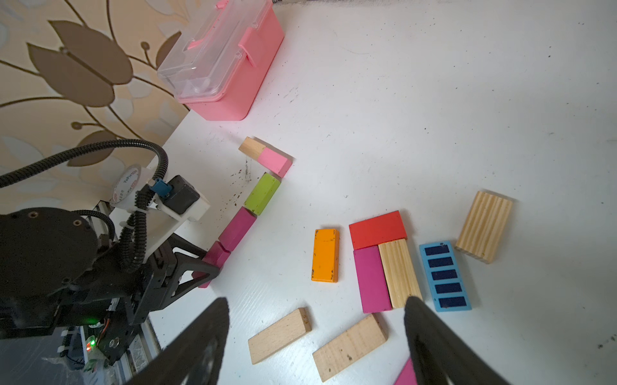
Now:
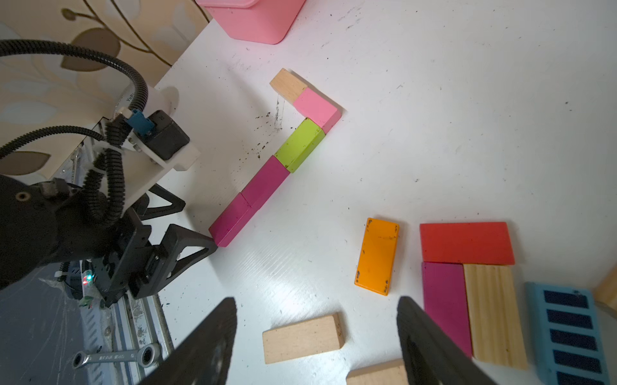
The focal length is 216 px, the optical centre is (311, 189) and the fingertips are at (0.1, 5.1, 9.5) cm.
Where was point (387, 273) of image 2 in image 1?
[332, 265]
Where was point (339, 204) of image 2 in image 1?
[297, 226]
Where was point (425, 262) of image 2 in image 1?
[355, 250]
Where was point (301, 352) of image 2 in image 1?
[278, 345]
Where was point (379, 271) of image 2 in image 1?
[327, 265]
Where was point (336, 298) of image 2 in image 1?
[302, 297]
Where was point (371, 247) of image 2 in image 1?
[319, 250]
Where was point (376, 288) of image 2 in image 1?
[326, 278]
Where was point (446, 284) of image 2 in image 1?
[369, 261]
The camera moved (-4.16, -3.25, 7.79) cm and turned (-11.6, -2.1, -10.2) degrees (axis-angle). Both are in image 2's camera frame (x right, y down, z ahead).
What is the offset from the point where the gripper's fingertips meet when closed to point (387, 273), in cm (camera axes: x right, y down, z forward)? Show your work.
Match in image 1: (332, 265)
Lens distortion: small
With the camera's turn undone = (332, 265) rotated by (11.6, 2.1, 10.2) degrees = (329, 222)
Disparity in x = 329 - 387 = -58 px
Pixels from centre = 329 - 311 = 18 px
Depth = (focal length * move right - pixels from centre * move ahead) / disparity = (216 * (-4.16) - 18 * 7.79) / (-58) = (-898.56 - 140.22) / (-58) = -1038.78 / (-58) = 17.9 cm
Right of the camera ~ 6.3 cm
Down from the camera ~ 6.5 cm
Offset = (right, down, depth) - fingertips = (6.3, 6.5, 17.9) - (0.1, 5.1, 9.5) = (6.2, 1.4, 8.4) cm
Would closing now pinch that exact spot? no
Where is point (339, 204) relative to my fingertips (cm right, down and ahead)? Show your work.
Match in image 1: (297, 226)
Lens distortion: small
With the camera's turn undone = (297, 226) rotated by (11.6, 2.1, 10.2) degrees = (303, 180)
Disparity in x = 303 - 339 = -36 px
Pixels from centre = 303 - 311 = -8 px
Depth = (focal length * move right - pixels from centre * move ahead) / disparity = (216 * (-4.16) - (-8) * 7.79) / (-36) = (-898.56 - (-62.32)) / (-36) = -836.24 / (-36) = 23.2 cm
Right of the camera = (x - centre x) * depth / focal length = (339 - 311) * 23.2 / 216 = 3.0 cm
Down from the camera = (y - centre y) * depth / focal length = (204 - 189) * 23.2 / 216 = 1.6 cm
Offset = (right, down, depth) - fingertips = (3.0, 1.6, 23.2) - (0.1, 5.1, 9.5) = (2.9, -3.5, 13.7) cm
Would closing now pinch that exact spot? no
